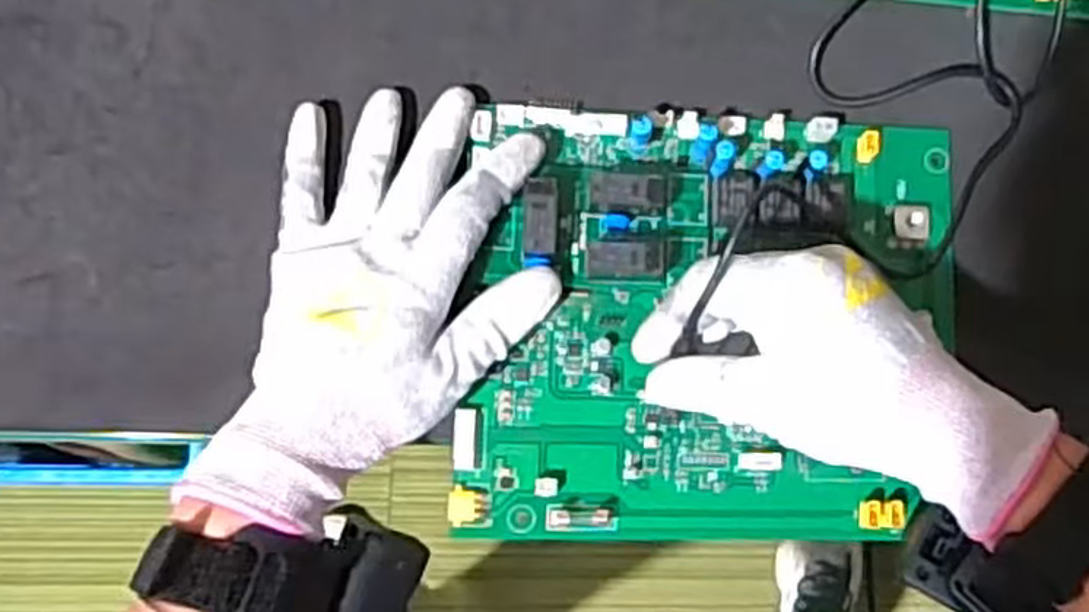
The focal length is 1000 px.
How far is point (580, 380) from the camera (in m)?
0.382
